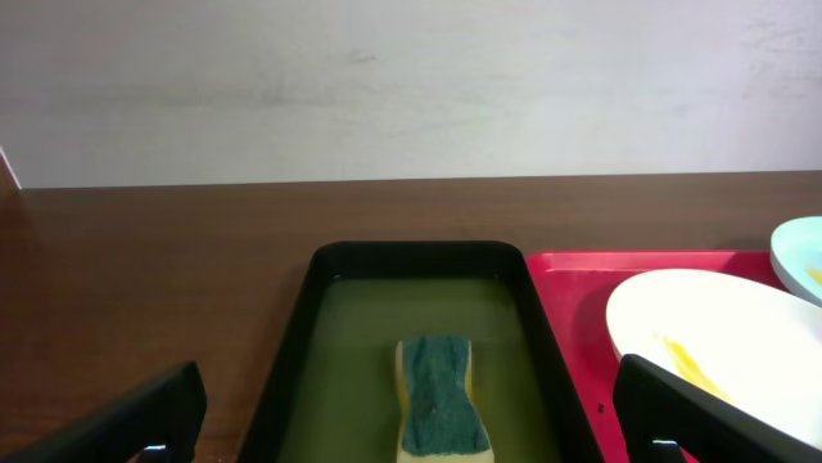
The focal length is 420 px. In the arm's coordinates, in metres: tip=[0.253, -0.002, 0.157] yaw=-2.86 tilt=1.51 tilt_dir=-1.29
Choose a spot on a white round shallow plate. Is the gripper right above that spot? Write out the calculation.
White round shallow plate: at (717, 327)
Spot straight below the gripper: below the image
Error right in the image ≈ 0.251 m
Error up in the image ≈ 0.191 m
Image right, in the arm's axes = (cos(yaw), sin(yaw)) = (cos(-2.86), sin(-2.86)) = (-0.961, -0.278)
Image up, in the arm's axes = (-sin(yaw), cos(yaw)) = (0.278, -0.961)
Move = error right · image right + error up · image up = 0.251 · (-0.961, -0.278) + 0.191 · (0.278, -0.961) = (-0.188, -0.253) m
Target = tip + move = (0.253, -0.002) + (-0.188, -0.253) = (0.065, -0.255) m
Distance to move = √((-0.188)² + (-0.253)²) = 0.315 m
Lined up (within 0.02 m)? 0.315 ≥ 0.02, so no
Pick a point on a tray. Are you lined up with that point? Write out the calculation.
Tray: at (578, 277)
Spot straight below the gripper: below the image
Error right in the image ≈ 0.160 m
Error up in the image ≈ 0.263 m
Image right, in the arm's axes = (cos(yaw), sin(yaw)) = (cos(-2.86), sin(-2.86)) = (-0.961, -0.278)
Image up, in the arm's axes = (-sin(yaw), cos(yaw)) = (0.278, -0.961)
Move = error right · image right + error up · image up = 0.160 · (-0.961, -0.278) + 0.263 · (0.278, -0.961) = (-0.081, -0.297) m
Target = tip + move = (0.253, -0.002) + (-0.081, -0.297) = (0.172, -0.299) m
Distance to move = √((-0.081)² + (-0.297)²) = 0.308 m
Lined up (within 0.02 m)? 0.308 ≥ 0.02, so no
